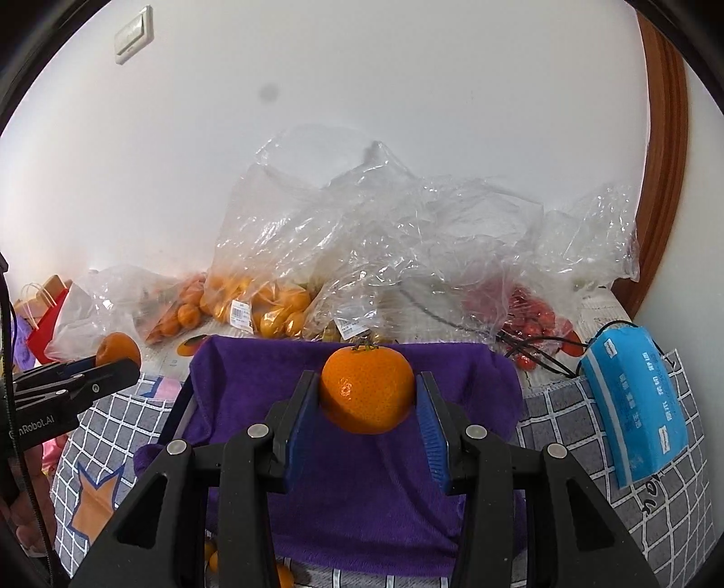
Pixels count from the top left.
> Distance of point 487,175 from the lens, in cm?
30.2 cm
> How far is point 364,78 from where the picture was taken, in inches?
9.4 in
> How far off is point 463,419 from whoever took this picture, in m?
0.081 m
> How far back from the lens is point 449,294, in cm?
26.0 cm
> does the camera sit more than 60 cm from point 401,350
nope
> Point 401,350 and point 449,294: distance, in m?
0.071 m
